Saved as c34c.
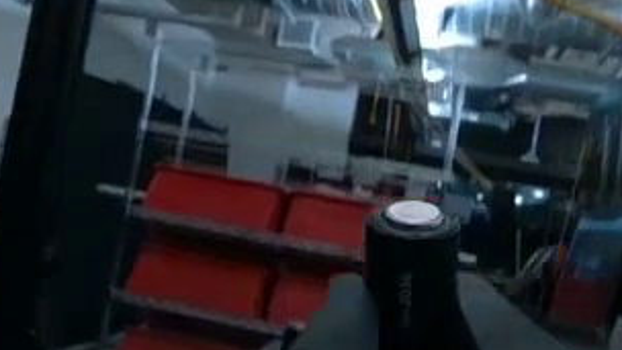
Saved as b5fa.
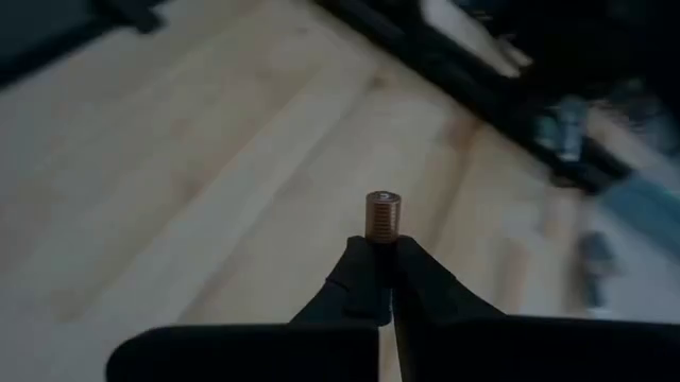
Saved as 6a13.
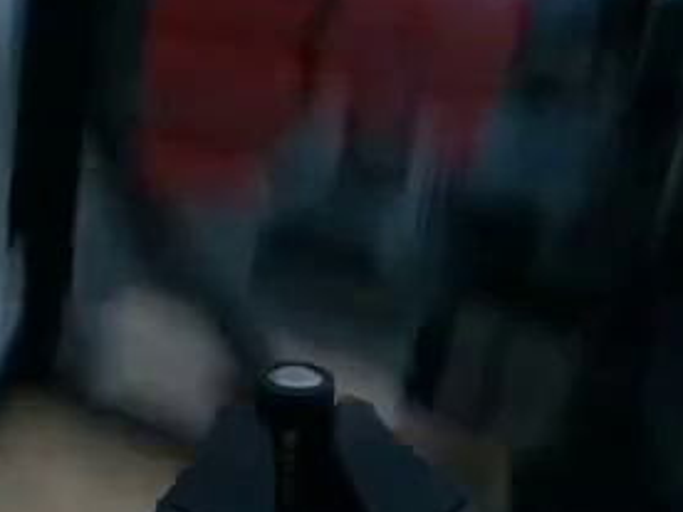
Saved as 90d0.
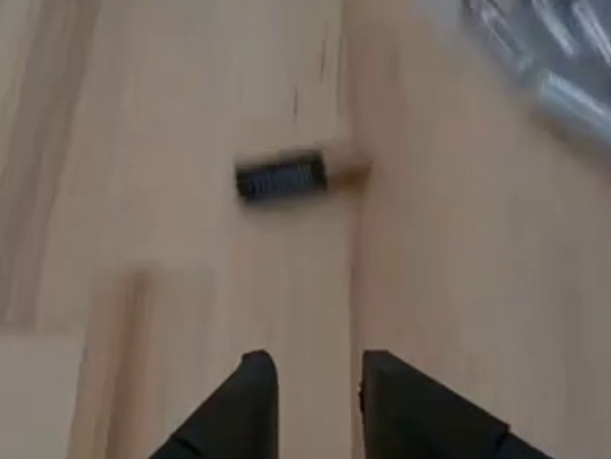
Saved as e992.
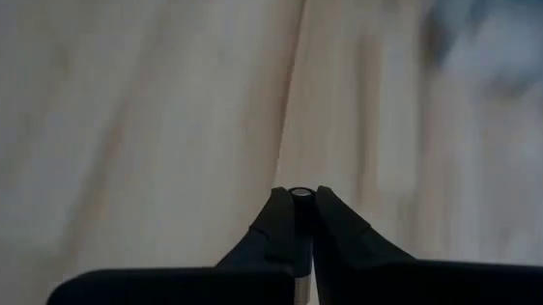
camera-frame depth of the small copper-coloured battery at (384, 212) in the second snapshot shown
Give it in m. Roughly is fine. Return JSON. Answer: {"answer_m": 0.1}
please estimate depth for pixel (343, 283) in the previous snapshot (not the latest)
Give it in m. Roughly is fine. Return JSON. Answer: {"answer_m": 0.2}
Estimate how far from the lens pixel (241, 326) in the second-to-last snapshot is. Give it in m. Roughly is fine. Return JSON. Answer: {"answer_m": 0.2}
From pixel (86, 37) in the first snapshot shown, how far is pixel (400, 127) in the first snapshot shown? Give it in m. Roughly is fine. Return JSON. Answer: {"answer_m": 4.3}
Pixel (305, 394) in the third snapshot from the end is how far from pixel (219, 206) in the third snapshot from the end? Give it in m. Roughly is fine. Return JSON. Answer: {"answer_m": 0.7}
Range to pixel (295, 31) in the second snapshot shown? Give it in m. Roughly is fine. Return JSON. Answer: {"answer_m": 0.4}
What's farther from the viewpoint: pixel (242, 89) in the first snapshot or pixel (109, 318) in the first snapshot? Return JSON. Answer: {"answer": "pixel (242, 89) in the first snapshot"}
